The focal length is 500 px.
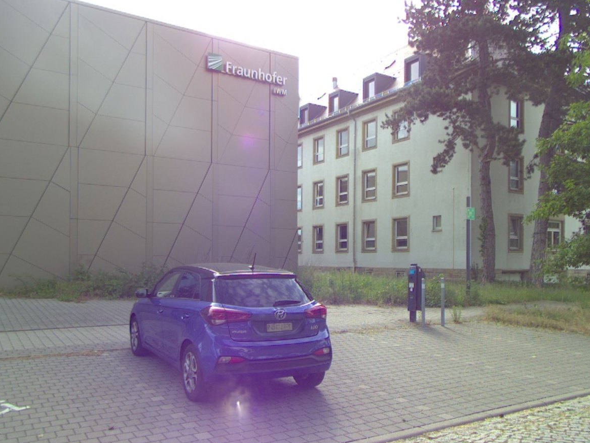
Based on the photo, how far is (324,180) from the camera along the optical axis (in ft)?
131

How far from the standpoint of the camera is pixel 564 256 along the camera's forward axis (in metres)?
13.8

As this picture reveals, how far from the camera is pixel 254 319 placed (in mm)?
5464

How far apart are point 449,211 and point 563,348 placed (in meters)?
21.5

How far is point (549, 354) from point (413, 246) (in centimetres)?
2402

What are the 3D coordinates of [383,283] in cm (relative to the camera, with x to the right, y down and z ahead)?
(289, 198, 1660)

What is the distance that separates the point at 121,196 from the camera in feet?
59.0

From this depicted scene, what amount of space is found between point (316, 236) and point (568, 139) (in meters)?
28.5

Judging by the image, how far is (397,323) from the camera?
451 inches

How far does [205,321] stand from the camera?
5290 mm

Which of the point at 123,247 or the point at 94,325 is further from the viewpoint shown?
the point at 123,247

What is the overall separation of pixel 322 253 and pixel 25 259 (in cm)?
2638

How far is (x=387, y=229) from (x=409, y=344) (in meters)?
25.5

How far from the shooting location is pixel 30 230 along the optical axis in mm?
16132

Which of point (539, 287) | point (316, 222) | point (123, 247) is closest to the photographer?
point (123, 247)

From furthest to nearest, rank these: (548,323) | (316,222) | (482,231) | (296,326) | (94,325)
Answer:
1. (316,222)
2. (482,231)
3. (548,323)
4. (94,325)
5. (296,326)

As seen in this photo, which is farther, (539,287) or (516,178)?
(516,178)

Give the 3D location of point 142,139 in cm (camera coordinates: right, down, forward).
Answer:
(-576, -297, 1864)

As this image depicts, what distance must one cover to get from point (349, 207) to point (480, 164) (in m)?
13.2

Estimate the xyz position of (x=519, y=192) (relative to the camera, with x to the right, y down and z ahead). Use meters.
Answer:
(13.74, -1.66, 32.10)

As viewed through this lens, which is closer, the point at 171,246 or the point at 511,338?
the point at 511,338

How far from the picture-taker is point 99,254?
685 inches

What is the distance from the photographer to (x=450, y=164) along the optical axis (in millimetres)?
30337
